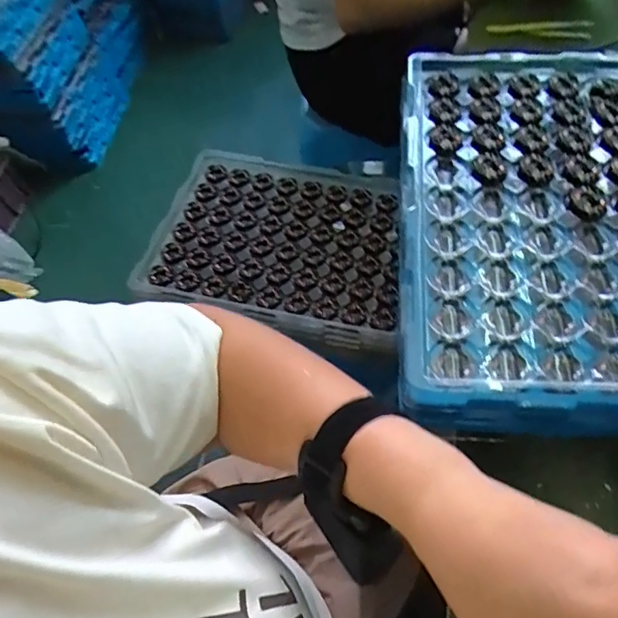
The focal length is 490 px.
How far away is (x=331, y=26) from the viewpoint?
829mm

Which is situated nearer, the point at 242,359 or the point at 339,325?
the point at 242,359

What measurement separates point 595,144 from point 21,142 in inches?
67.82

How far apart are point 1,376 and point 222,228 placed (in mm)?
565

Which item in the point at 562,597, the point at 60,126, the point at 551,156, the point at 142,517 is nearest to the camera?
the point at 562,597

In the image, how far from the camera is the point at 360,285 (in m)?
0.66

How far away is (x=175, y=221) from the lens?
75.3cm

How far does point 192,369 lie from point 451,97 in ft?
1.24

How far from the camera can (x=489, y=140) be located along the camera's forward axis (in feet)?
1.47

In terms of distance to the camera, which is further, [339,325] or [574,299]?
[339,325]

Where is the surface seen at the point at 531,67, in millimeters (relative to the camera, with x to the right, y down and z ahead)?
(225, -240, 494)

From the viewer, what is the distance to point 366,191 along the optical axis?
0.73 meters

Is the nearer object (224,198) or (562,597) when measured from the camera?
(562,597)

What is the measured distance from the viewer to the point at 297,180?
0.77m

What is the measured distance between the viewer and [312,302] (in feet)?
2.15

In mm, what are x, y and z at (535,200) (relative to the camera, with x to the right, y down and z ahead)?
(196, -93, 413)

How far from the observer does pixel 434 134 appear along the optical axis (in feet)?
1.51

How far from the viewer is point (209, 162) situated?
0.81 metres

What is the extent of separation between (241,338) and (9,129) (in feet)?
5.41

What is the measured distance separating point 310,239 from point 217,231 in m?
0.13

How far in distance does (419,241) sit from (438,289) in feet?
0.14

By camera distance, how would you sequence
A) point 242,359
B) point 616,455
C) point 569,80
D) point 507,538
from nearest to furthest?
point 507,538 < point 242,359 < point 616,455 < point 569,80

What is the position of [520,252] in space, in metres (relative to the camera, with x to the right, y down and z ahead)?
(0.174, -0.046, 0.390)
